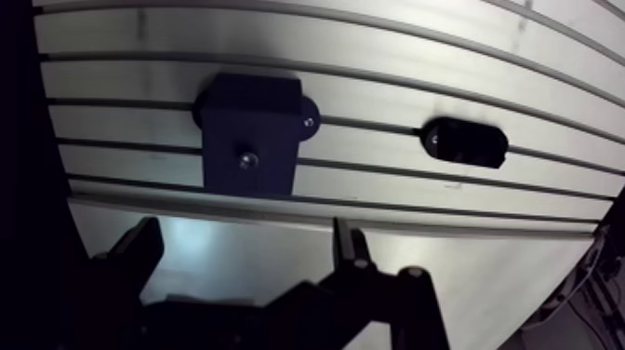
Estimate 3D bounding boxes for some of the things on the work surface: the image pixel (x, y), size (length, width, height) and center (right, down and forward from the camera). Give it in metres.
black plastic bracket: [253, 127]; [0.113, 0.079, 0.077]; [-0.050, -0.036, 0.295] m
black plastic bracket: [448, 139]; [0.100, 0.037, 0.038]; [0.158, -0.034, 0.333] m

